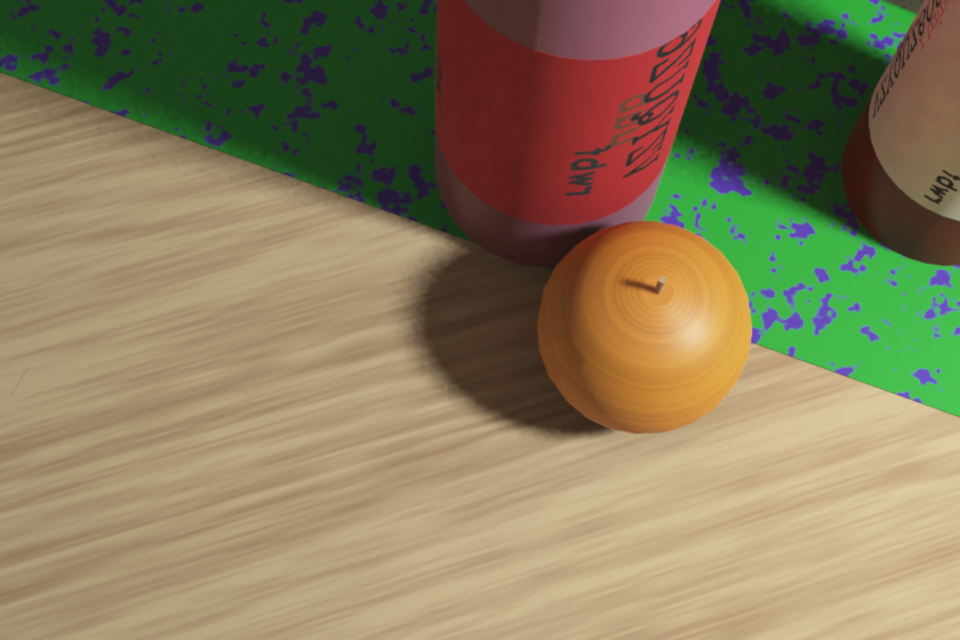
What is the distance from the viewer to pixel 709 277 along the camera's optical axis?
1.670 ft

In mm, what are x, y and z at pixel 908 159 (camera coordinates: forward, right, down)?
(535, 151, -57)

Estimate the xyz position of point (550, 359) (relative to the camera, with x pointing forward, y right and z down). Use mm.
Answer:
(522, 24, 14)

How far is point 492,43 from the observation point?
444 mm

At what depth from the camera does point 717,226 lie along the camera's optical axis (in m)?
0.587

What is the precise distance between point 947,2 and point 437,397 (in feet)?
0.734

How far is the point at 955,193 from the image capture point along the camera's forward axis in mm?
531

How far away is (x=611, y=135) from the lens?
0.480 metres

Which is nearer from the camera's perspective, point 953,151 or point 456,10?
point 456,10

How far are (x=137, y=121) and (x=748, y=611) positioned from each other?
299 millimetres

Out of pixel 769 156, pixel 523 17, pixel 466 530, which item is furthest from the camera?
pixel 769 156

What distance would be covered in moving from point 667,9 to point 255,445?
23.0 centimetres

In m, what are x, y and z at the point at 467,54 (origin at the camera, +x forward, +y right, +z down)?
(0.463, -0.004, -0.081)

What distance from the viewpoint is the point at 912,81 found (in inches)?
20.17

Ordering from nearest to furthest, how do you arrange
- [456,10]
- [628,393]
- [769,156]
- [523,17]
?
1. [523,17]
2. [456,10]
3. [628,393]
4. [769,156]

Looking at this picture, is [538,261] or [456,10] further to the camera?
[538,261]

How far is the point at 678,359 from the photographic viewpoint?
50.0cm

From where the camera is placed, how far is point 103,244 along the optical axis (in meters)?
0.577

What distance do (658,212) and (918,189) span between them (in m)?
0.099

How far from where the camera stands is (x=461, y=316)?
571mm

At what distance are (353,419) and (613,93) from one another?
0.556 feet
